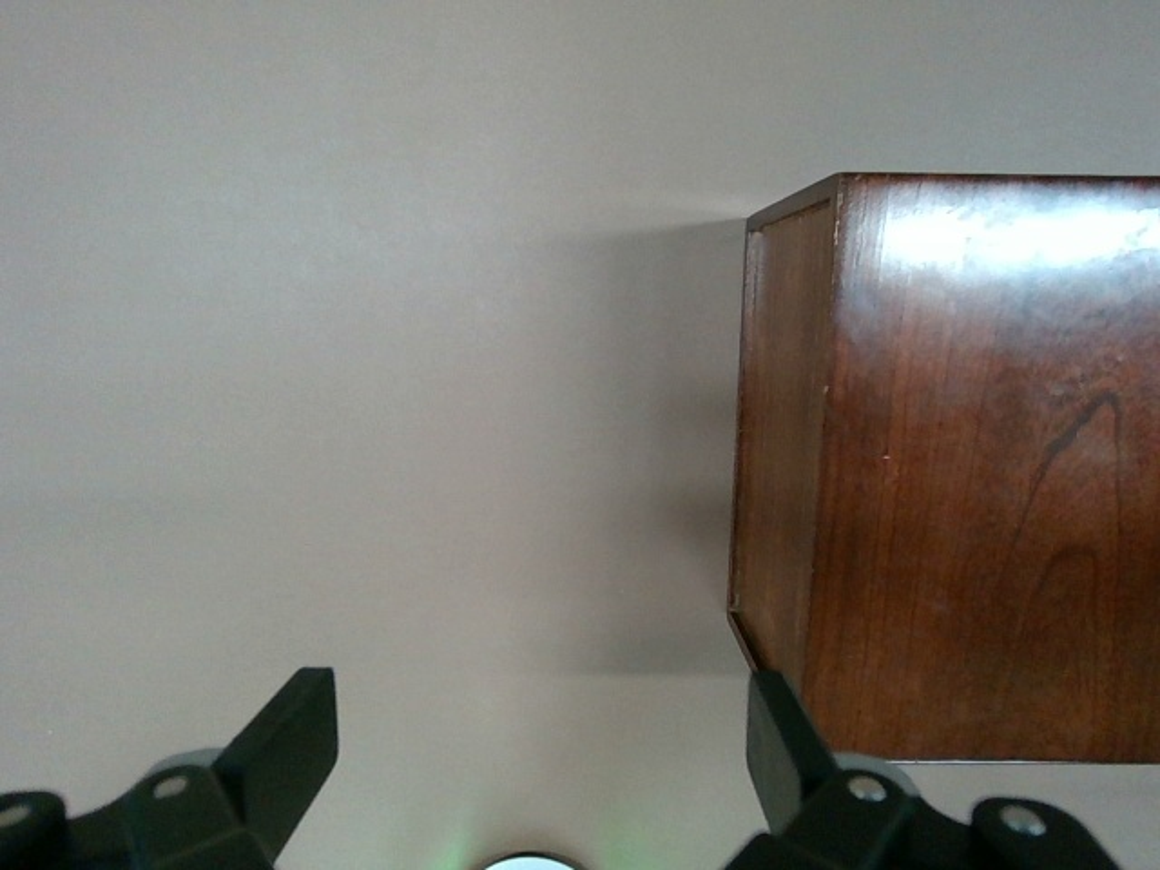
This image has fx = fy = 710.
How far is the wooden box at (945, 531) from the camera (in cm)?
41.5
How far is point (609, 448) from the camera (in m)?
0.61
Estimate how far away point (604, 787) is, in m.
0.67
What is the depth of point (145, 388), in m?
0.59
